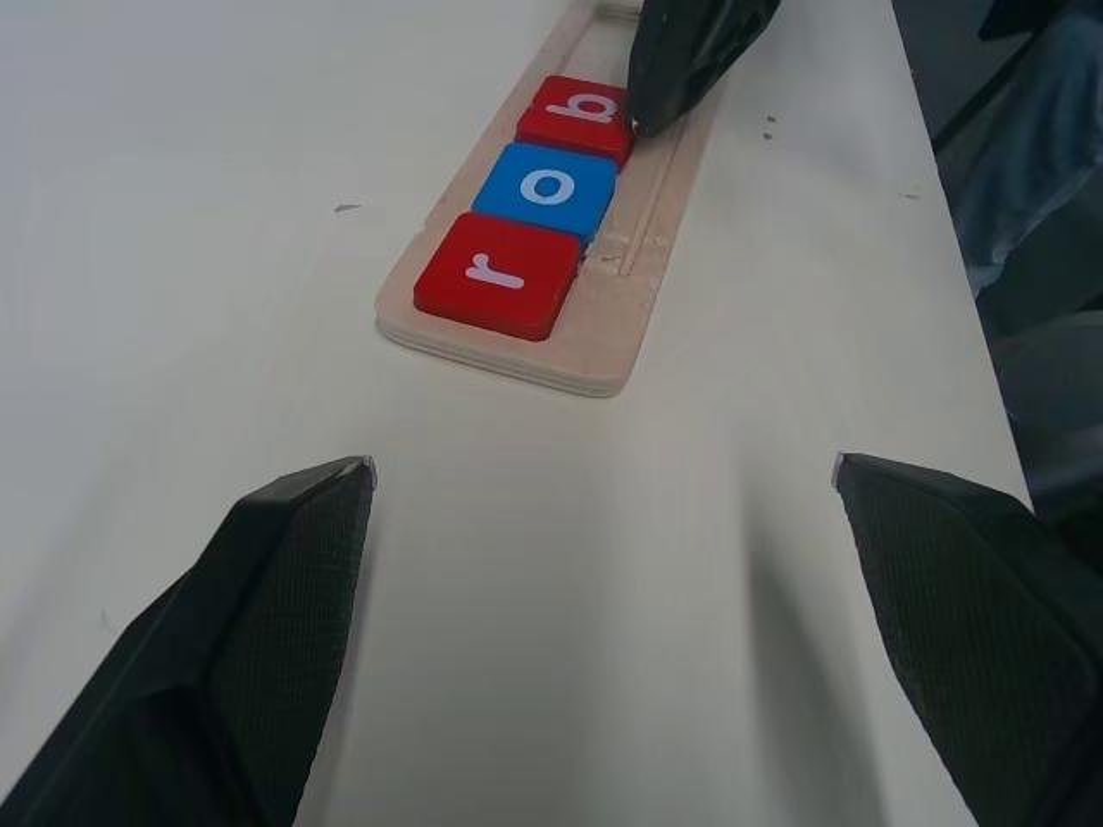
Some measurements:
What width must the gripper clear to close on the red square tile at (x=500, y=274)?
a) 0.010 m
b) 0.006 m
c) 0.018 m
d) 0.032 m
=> d
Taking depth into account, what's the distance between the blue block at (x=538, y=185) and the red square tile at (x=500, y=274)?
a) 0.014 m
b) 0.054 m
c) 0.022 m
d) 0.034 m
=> d
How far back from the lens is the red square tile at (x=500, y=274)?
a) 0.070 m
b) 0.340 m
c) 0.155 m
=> c
